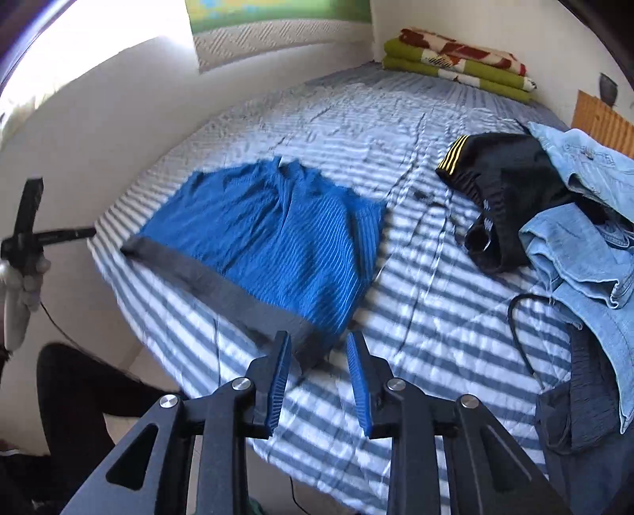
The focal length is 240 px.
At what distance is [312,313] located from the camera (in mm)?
206

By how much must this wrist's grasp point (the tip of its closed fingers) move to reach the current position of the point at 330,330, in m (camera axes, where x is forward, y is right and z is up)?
(0.069, 0.009, -0.010)

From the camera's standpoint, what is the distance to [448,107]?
19.79 inches

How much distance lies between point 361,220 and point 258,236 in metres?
0.121

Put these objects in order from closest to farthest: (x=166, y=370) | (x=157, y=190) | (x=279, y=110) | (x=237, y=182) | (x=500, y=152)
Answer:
(x=166, y=370) < (x=500, y=152) < (x=237, y=182) < (x=157, y=190) < (x=279, y=110)

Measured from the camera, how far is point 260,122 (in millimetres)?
556

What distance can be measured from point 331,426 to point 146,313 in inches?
9.83

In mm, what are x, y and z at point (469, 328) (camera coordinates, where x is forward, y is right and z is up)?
(185, 135, -48)

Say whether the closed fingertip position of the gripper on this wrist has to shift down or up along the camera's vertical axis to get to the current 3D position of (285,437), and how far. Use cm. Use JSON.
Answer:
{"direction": "down", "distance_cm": 8.6}

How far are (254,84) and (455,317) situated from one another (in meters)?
1.019

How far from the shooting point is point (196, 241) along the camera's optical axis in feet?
0.971

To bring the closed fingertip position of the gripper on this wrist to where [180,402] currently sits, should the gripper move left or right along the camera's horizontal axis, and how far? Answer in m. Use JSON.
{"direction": "left", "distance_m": 0.047}

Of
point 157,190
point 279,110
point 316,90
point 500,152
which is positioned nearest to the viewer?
point 500,152

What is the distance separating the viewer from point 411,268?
0.758 ft

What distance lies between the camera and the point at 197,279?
10.09 inches

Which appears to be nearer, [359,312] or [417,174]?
[359,312]

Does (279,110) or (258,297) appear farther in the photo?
(279,110)

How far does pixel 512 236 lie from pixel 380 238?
0.149 m

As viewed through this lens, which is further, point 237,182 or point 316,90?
point 316,90

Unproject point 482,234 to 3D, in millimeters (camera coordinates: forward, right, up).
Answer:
(213, 171, 43)

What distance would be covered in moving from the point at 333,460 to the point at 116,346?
872 mm

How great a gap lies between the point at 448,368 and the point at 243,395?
16.9 centimetres

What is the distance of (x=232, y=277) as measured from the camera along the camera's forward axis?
253 mm

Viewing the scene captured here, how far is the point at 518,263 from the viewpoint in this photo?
7.86 inches

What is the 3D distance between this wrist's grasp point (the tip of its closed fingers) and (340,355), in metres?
0.071

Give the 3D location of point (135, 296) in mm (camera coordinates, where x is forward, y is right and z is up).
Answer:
(268, -253, -30)

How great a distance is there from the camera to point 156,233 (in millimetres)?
329
